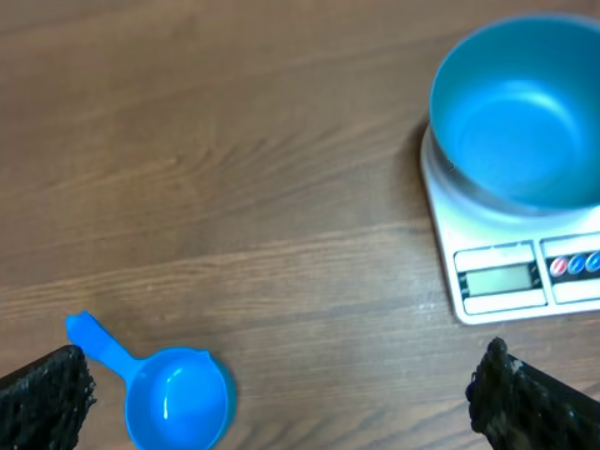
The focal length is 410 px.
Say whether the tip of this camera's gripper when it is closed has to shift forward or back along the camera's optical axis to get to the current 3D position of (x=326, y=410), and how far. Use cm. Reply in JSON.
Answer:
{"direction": "forward", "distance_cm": 25.5}

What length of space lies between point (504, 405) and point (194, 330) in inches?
13.28

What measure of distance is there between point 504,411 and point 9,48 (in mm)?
697

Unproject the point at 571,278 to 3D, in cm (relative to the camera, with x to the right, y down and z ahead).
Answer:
(22.8, 4.5, 34.4)

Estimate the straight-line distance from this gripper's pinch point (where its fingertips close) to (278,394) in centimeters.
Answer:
28.9

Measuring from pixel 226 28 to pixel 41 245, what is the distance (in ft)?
1.108

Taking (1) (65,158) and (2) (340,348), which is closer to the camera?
(2) (340,348)

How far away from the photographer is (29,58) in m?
0.532

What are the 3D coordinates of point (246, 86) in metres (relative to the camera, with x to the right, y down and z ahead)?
(-0.062, -0.160, 0.471)

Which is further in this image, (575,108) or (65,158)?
(65,158)

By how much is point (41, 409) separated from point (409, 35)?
0.494 meters

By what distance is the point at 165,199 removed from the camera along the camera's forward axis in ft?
1.429

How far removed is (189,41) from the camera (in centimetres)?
50.4

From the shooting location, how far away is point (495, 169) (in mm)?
368

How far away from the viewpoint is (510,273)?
1.147 feet

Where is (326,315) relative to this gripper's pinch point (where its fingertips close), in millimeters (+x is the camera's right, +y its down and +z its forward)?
(28, 50, 281)

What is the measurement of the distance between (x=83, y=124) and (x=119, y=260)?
7.37 inches

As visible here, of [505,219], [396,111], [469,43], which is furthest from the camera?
[396,111]

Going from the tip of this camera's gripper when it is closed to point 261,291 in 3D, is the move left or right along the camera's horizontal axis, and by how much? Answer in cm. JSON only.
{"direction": "left", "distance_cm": 3.3}

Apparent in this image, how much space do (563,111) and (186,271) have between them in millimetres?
382

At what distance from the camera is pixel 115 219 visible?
1.428 feet

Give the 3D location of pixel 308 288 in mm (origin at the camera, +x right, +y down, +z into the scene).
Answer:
(7, 60, 386)

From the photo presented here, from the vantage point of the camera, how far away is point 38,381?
7.6 centimetres

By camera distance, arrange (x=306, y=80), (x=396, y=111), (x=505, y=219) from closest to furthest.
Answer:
(x=505, y=219), (x=396, y=111), (x=306, y=80)

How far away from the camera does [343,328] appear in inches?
14.58

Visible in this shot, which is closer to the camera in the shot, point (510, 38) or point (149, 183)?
point (510, 38)

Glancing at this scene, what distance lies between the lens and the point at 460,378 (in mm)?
346
